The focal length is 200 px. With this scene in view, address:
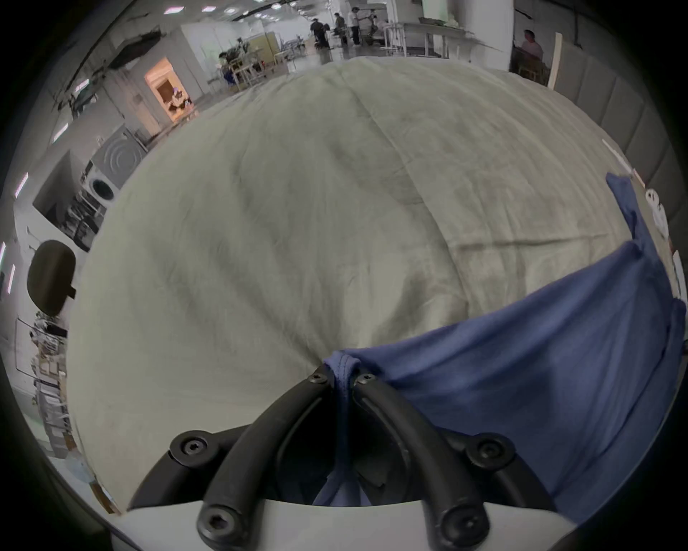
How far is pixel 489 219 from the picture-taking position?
0.373 ft

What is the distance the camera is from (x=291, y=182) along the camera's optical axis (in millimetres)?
155

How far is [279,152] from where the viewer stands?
0.593 feet

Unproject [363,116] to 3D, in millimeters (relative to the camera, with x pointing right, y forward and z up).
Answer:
(22, 190, 185)

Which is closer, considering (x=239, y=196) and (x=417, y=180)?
(x=417, y=180)

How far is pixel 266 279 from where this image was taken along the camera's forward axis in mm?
121

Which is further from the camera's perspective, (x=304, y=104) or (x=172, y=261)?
(x=304, y=104)

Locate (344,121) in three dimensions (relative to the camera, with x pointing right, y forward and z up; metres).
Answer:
(0.000, 0.190, 0.176)

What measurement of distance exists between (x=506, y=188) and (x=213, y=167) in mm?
319

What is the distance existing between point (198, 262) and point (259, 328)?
0.279ft

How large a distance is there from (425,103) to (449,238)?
0.225m

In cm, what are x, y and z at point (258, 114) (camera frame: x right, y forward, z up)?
(-15.1, 26.3, 28.4)

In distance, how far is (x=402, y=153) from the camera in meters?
0.151

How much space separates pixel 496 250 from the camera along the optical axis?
0.107 meters

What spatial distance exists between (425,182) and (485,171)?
6.3 centimetres

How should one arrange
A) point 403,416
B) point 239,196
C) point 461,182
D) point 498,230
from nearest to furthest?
1. point 403,416
2. point 498,230
3. point 461,182
4. point 239,196

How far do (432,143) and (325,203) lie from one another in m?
0.121

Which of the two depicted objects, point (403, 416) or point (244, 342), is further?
point (244, 342)

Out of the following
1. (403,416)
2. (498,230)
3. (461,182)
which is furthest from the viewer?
(461,182)

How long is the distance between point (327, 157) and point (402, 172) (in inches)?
2.70

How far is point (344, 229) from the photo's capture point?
0.416 ft

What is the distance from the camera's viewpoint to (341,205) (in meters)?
0.135

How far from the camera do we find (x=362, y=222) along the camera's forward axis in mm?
127
